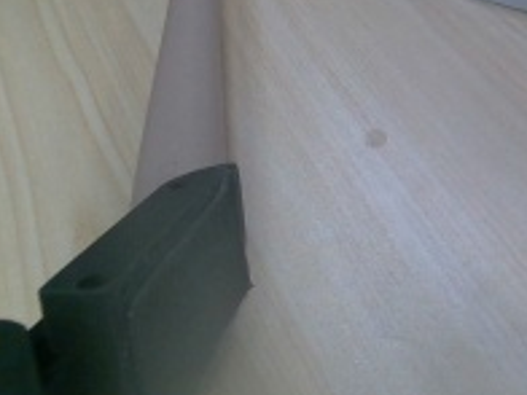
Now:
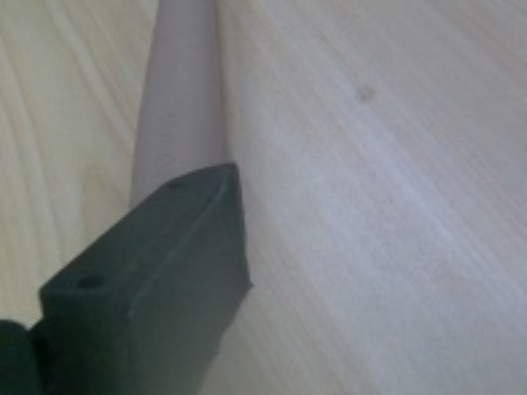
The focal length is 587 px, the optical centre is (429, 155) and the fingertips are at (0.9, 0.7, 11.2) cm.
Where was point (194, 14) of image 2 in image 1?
[198, 48]
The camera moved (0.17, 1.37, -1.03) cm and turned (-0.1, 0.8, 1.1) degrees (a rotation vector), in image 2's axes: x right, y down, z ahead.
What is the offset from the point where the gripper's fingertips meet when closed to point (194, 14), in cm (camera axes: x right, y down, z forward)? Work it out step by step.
In image 1: (198, 48)
Lens distortion: small
Without the rotation = (198, 48) rotated by (0.1, -0.8, -1.1) degrees = (186, 51)
Shift in y = 51 - 14 = 37 px
Pixels from centre = 51 - 155 = -104 px
Depth = (focal length * move down - pixels from centre * move ahead) / shift = (587 * 1.37 - (-104) * (-1.03)) / 37 = (804.19 - 107.12) / 37 = 697.07 / 37 = 18.8 cm
Right of the camera = (x - centre x) * depth / focal length = (194 - 429) * 18.8 / 587 = -7.5 cm
Down from the camera = (y - centre y) * depth / focal length = (14 - 155) * 18.8 / 587 = -4.5 cm
From the fingertips = (right, down, depth) - fingertips = (-7.5, -4.5, 18.8) - (0.9, 0.7, 11.2) = (-8.4, -5.2, 7.6) cm
Between the fingers? no
